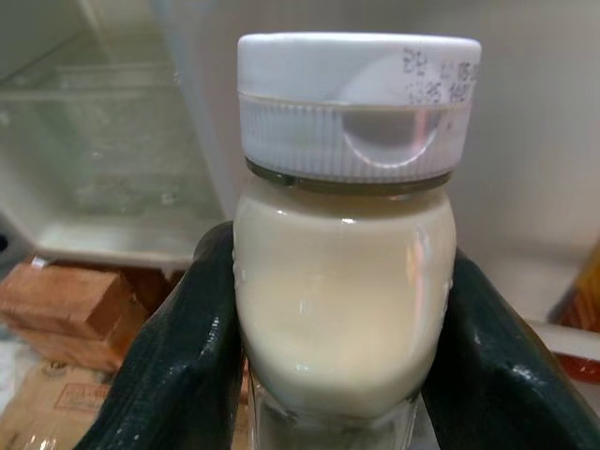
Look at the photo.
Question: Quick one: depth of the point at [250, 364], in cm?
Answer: 6.5

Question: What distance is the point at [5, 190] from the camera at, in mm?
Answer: 568

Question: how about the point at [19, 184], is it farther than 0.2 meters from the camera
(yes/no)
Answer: Yes.

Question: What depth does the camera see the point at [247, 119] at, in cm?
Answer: 6.3

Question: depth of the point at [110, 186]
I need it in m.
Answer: 0.605

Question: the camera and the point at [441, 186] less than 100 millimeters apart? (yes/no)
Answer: Yes.

